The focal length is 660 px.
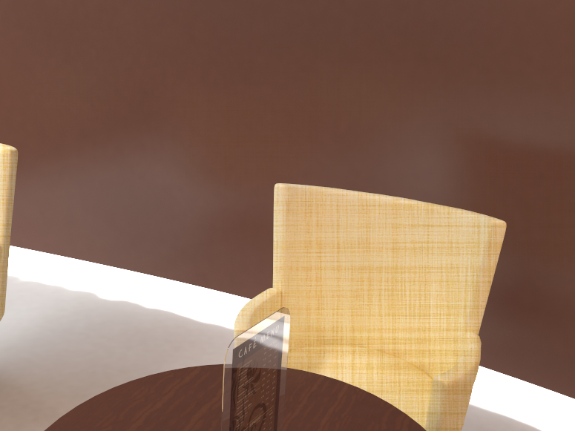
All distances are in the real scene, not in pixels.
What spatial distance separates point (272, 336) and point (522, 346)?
190cm

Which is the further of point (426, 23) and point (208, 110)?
point (208, 110)

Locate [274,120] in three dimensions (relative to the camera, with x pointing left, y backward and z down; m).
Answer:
(0.06, -3.14, -0.46)

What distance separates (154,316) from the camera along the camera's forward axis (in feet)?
11.2

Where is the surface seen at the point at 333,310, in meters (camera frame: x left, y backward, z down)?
(-0.16, -2.26, 0.32)

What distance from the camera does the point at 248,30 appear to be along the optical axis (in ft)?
10.1

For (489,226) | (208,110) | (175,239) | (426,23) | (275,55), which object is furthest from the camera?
(175,239)

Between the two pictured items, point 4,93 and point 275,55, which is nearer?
point 275,55

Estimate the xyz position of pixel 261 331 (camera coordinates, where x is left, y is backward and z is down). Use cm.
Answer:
(5, -119, 21)

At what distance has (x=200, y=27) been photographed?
3187 mm

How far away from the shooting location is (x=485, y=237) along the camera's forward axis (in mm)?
1893

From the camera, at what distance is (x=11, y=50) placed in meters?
3.62

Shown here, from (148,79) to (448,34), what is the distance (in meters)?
1.54

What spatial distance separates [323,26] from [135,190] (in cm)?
138

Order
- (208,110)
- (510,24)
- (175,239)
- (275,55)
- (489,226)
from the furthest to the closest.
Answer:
(175,239) → (208,110) → (275,55) → (510,24) → (489,226)

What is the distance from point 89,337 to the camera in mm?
3166

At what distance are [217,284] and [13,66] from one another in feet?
5.42

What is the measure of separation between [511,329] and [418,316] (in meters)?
0.85

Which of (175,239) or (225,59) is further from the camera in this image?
(175,239)

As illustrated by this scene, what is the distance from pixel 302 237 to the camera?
2172mm

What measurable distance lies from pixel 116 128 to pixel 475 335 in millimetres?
2309

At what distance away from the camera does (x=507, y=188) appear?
8.81ft

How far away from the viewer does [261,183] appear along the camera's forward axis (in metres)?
3.26
